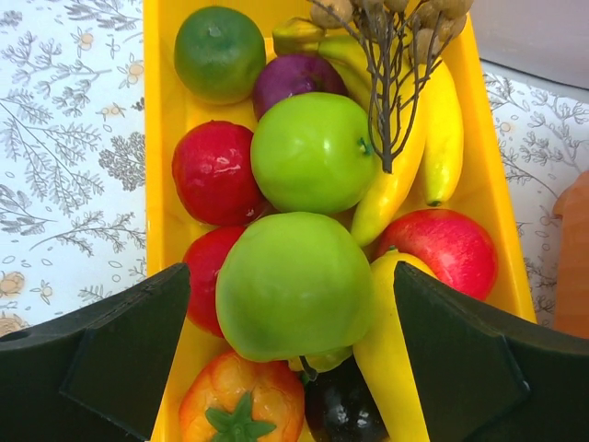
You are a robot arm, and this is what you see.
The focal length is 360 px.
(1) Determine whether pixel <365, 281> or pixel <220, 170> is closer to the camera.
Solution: Pixel <365, 281>.
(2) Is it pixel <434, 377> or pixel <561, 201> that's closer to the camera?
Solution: Pixel <434, 377>.
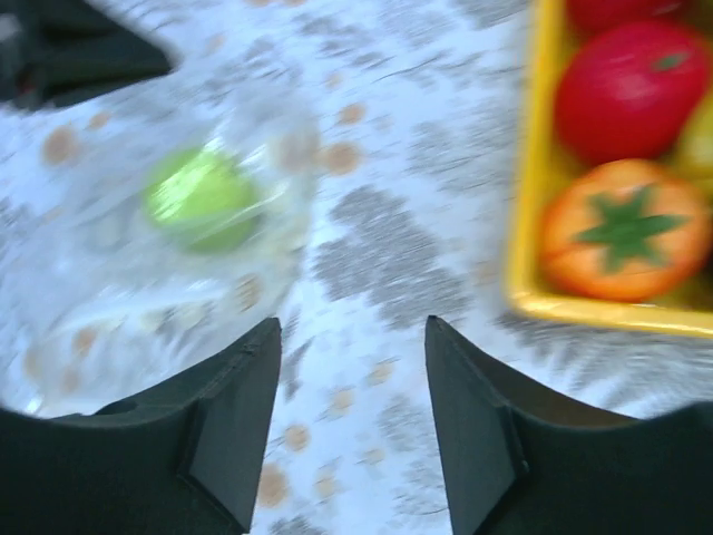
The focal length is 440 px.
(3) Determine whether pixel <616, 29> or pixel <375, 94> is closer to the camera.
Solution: Pixel <616, 29>.
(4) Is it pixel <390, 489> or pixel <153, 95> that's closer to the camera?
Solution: Pixel <390, 489>.
